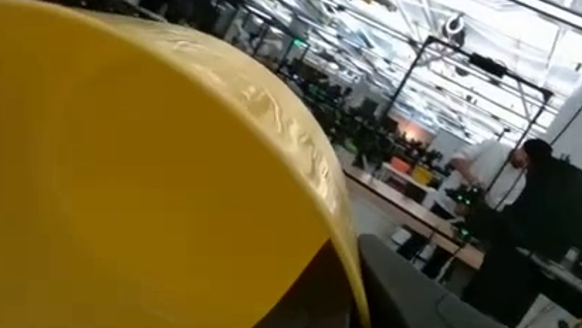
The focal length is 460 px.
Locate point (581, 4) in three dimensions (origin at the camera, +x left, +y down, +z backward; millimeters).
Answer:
(-2567, -1405, -4016)

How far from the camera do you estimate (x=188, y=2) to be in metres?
4.573

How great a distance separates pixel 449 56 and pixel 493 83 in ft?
1.578

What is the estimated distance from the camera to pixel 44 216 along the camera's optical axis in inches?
5.82

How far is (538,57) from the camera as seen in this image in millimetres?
4244

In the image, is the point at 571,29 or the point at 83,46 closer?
the point at 83,46

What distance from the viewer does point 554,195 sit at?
2.637m

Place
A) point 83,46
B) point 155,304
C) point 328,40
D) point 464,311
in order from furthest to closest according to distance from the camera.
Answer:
point 328,40 > point 155,304 > point 83,46 > point 464,311

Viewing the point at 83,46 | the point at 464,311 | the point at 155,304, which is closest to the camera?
the point at 464,311

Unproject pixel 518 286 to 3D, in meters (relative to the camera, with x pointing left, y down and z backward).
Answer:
(-1.314, 0.704, -2.597)

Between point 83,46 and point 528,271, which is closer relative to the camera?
point 83,46

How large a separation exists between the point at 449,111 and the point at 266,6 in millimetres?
2320

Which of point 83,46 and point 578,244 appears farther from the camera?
point 578,244

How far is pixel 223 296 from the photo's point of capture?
0.150 metres

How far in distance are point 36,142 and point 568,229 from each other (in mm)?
2979

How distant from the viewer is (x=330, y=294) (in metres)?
0.074

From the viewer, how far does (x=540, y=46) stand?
423.4 cm

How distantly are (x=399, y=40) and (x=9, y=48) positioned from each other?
4.909 m

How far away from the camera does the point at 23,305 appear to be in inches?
5.56

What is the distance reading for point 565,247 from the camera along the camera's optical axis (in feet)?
8.425

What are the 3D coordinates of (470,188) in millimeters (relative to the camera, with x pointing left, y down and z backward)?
(-1224, 165, -3101)

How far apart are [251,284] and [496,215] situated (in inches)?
113.12

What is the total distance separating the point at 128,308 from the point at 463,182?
3.220 meters
